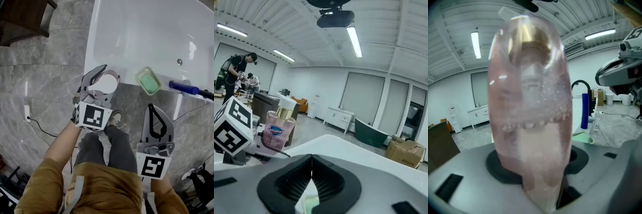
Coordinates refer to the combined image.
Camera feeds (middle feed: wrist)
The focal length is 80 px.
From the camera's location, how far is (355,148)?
0.701m

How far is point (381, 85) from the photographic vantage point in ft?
9.508

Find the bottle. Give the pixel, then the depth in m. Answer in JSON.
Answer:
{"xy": [277, 131], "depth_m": 0.165}

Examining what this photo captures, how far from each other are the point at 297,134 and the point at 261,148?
1848mm

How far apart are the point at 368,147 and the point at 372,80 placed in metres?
2.469

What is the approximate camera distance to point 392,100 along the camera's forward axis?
2681 mm

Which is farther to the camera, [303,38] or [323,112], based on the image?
[323,112]

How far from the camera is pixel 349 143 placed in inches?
29.32

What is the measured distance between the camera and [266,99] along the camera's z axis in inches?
37.21

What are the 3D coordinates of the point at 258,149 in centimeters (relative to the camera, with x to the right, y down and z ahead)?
(-12.7, 8.5, 13.4)

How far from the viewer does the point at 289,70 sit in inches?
209.13

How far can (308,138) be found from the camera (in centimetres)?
181.2

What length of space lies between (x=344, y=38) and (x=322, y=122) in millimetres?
3114

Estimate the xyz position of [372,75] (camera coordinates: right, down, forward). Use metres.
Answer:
(2.034, -1.267, 3.060)

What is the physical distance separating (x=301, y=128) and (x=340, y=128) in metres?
1.755

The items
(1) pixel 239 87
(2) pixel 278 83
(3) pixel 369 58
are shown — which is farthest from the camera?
(2) pixel 278 83

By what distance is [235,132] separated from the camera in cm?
9.1

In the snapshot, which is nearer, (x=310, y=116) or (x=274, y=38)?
(x=274, y=38)
